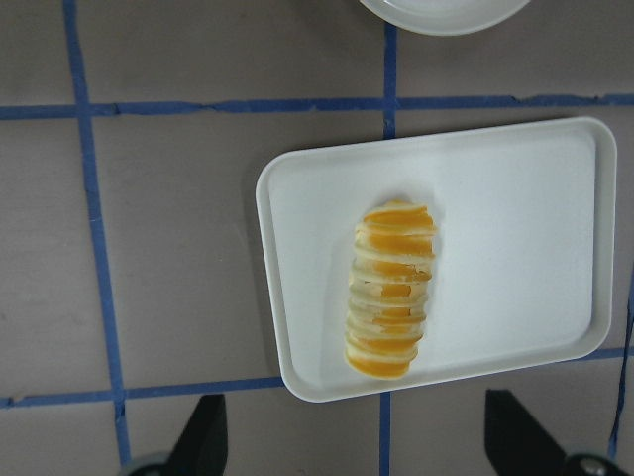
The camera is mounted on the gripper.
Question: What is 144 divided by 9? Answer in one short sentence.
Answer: 144 divided by 9 is 16.

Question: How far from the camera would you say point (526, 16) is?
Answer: Approx. 36.5 cm.

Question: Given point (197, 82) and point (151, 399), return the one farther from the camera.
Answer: Point (151, 399).

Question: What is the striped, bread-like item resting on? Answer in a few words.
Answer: On the white tray

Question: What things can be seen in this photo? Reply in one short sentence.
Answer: A ridged yellow-and-cream bread-like item, a white tray, part of another white dish, blue lines on a grey surface, and dark gripper fingers are in view.

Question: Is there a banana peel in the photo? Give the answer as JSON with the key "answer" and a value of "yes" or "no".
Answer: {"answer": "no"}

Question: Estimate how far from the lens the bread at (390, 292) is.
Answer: Approx. 36.2 cm.

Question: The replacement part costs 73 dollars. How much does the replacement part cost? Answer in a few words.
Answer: 73 dollars

